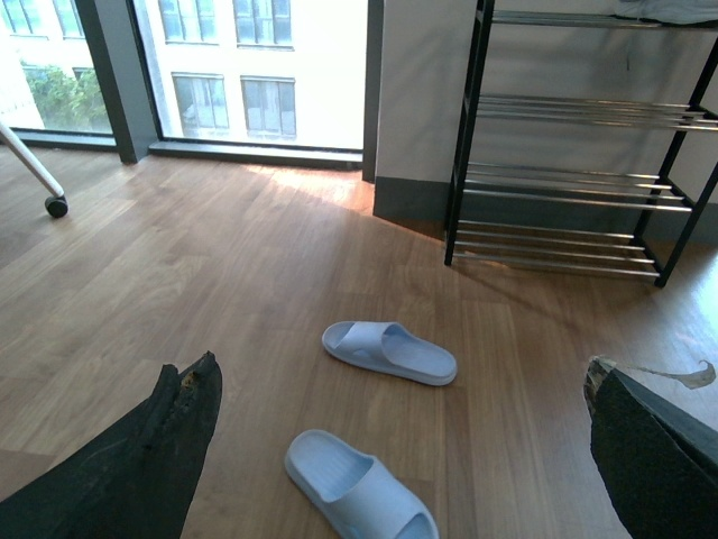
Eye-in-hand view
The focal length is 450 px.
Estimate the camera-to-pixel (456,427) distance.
695 mm
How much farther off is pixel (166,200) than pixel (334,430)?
678 mm
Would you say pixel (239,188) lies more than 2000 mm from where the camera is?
no
